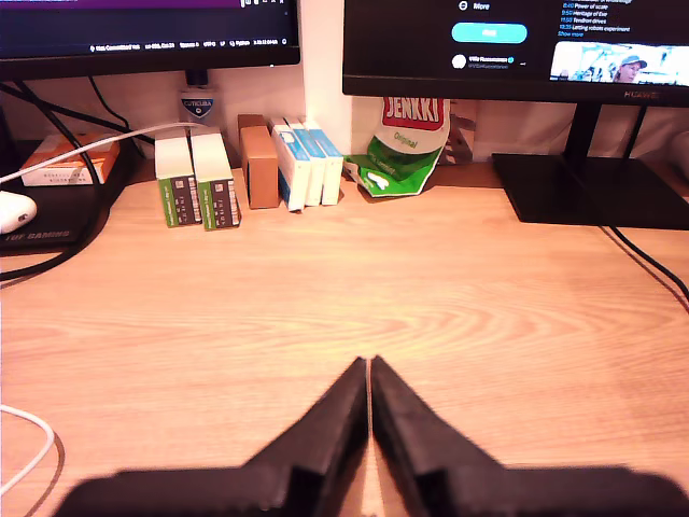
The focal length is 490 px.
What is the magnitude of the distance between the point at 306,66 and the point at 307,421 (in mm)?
544

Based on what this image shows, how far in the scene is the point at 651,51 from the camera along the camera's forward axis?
43.9cm

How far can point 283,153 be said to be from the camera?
0.52 meters

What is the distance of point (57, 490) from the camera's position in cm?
23.7

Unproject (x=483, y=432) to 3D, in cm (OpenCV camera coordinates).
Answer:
(7.1, 9.2, 27.2)

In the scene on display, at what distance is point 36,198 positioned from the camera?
468 millimetres

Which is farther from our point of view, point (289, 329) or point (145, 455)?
point (289, 329)

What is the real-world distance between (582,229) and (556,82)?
0.14 metres

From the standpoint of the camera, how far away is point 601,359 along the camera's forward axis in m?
0.33

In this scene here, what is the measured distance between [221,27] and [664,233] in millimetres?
475

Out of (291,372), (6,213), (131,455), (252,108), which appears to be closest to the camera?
(131,455)

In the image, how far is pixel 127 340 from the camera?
1.073ft

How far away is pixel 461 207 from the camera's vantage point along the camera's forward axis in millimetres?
520

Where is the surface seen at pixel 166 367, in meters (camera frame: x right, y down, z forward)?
(-0.120, 0.063, 0.307)

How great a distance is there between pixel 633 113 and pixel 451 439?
66.1cm

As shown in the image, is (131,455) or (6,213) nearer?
(131,455)

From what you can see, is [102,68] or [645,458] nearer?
[645,458]

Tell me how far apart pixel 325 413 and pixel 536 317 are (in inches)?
11.73

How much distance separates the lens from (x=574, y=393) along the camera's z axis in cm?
29.9

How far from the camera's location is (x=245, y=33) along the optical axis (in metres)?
0.48

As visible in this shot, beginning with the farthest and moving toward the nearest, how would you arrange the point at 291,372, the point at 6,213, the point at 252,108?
the point at 252,108 → the point at 6,213 → the point at 291,372

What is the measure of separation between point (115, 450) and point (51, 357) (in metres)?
0.10

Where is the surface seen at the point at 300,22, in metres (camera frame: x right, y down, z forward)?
(-0.061, -0.268, 0.531)
